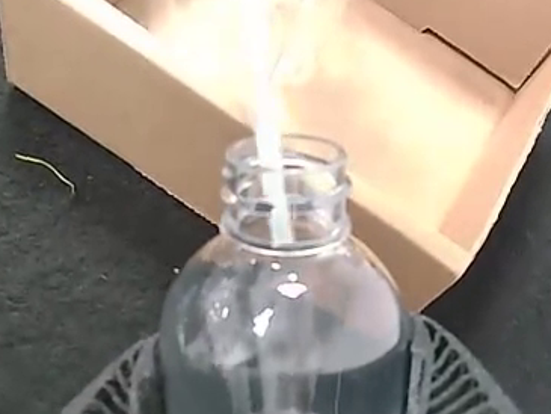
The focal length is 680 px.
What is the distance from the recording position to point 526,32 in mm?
287

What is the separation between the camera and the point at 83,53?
20.3 cm

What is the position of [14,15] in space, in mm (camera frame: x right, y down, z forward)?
(-75, -55, 207)

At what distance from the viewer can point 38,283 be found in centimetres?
19.8

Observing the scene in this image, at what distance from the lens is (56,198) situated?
215 mm

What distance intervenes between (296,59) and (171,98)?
0.299ft

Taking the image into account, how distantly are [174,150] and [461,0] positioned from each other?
0.502 feet

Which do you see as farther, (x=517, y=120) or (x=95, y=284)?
(x=517, y=120)

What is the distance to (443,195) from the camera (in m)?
0.26

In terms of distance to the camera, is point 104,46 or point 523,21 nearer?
point 104,46

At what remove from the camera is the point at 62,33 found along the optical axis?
20.2 centimetres

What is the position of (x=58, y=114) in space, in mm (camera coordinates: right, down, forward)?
(-71, -30, 231)

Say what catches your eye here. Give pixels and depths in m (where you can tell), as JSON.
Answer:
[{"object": "thin white dip tube", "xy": [264, 132]}, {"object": "cardboard box", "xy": [91, 64], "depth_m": 0.204}]

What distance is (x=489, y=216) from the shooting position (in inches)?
7.61

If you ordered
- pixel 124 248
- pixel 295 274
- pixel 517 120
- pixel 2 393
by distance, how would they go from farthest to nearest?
pixel 517 120 > pixel 124 248 > pixel 2 393 > pixel 295 274

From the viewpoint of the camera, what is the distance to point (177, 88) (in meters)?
0.19

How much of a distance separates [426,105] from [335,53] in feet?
0.14

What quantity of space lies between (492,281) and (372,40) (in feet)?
0.39
